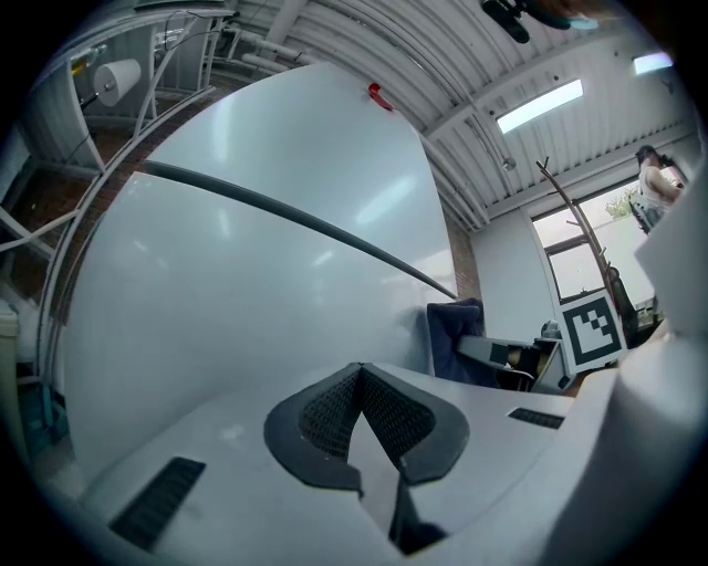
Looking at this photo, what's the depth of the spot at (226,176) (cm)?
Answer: 10.9
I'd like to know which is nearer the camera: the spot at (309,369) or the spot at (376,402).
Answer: spot at (376,402)
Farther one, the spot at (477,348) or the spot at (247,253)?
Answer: spot at (477,348)
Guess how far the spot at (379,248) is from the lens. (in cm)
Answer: 20.4
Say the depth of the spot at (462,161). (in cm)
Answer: 182.4
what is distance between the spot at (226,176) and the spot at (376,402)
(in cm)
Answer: 20.6
